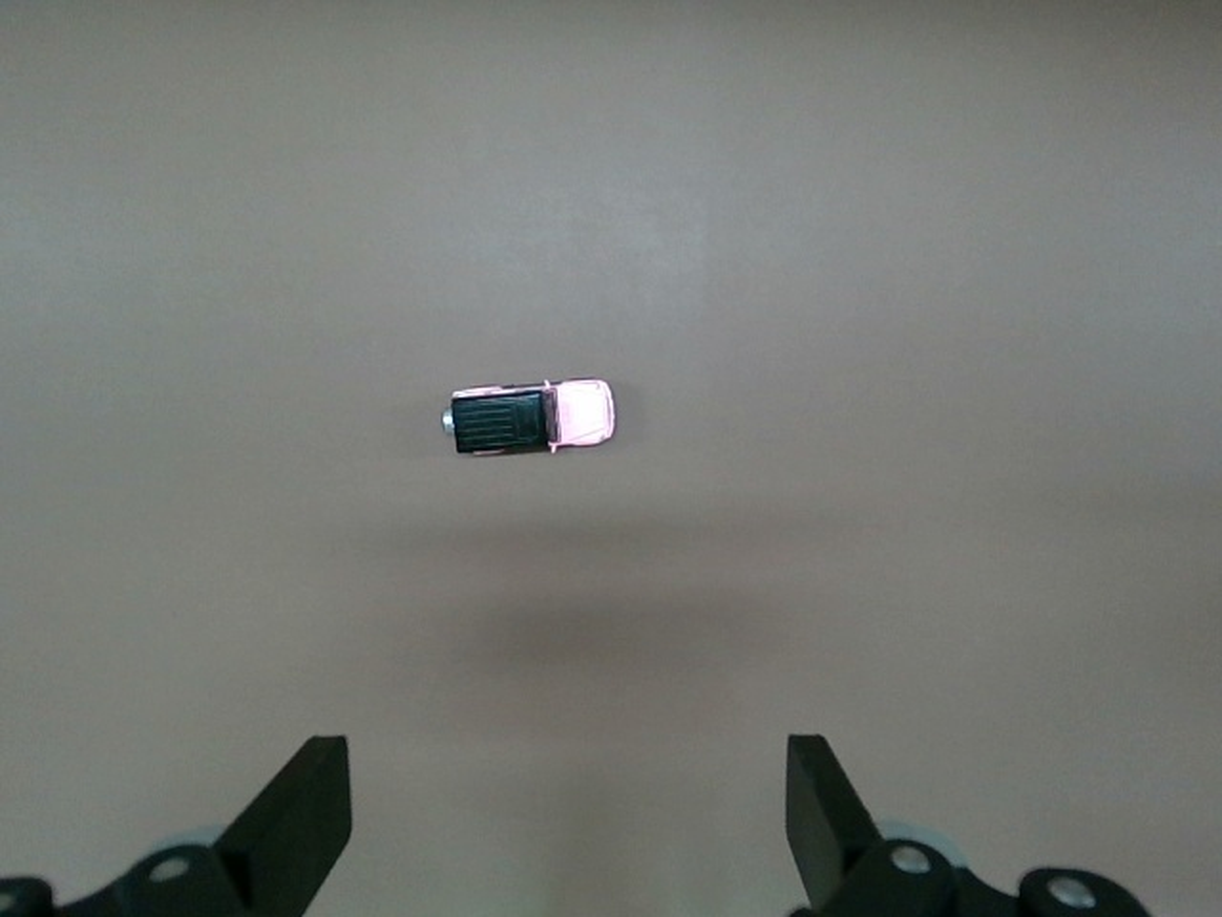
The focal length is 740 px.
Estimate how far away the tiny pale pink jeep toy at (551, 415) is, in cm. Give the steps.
Actual size ≈ 13.1 cm
Opposite edges: (444, 422), (613, 412)
Size in the image = sqrt((613 - 444)^2 + (422 - 412)^2) = 169 px
Depth = focal length * actual size / size in the image = 740 * 13.1 / 169 = 57.4 cm
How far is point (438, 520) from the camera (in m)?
0.622
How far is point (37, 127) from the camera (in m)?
0.571
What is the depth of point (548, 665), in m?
0.640
